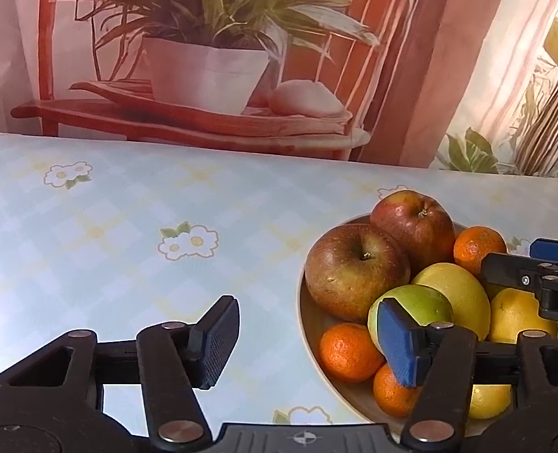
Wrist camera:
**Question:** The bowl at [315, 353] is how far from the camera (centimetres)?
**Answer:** 21.7 centimetres.

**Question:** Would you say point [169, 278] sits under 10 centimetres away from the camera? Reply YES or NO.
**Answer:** NO.

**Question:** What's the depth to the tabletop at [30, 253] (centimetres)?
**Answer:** 25.6 centimetres.

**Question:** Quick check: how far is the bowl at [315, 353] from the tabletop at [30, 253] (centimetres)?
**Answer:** 19.9 centimetres.

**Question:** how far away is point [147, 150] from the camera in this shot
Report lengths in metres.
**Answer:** 0.357 metres.

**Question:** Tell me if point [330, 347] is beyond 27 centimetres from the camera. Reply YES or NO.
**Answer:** NO.

